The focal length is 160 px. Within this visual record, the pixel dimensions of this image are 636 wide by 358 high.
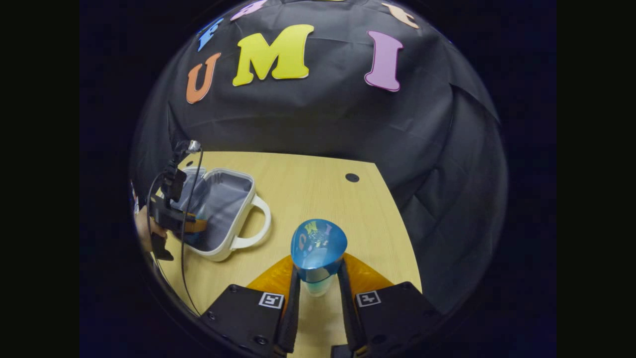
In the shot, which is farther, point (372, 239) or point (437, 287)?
point (437, 287)

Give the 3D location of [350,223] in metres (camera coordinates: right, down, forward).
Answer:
(0.095, 0.093, 0.450)

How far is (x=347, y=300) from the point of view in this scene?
0.07 meters

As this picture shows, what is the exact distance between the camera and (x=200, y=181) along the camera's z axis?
1.367 feet

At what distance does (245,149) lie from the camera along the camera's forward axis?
0.71 meters

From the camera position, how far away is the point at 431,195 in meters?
0.80

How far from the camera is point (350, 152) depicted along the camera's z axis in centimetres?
72.6

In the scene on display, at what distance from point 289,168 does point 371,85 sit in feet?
1.68

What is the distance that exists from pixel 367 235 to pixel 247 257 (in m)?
0.32

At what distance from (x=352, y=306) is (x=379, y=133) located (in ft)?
2.41

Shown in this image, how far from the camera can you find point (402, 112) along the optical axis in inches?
21.99

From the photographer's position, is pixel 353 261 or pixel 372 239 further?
pixel 372 239

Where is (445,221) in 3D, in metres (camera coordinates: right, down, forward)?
(0.721, 0.172, 0.689)

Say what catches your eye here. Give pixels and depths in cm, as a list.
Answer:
- bench [308,198]: 51.3 cm
- blue cap [318,243]: 10.1 cm
- suitcase [218,218]: 38.7 cm

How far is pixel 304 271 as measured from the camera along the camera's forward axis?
9.5cm

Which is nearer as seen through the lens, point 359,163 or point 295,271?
point 295,271

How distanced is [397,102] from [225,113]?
2.462 feet

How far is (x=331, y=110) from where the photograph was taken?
57.9cm
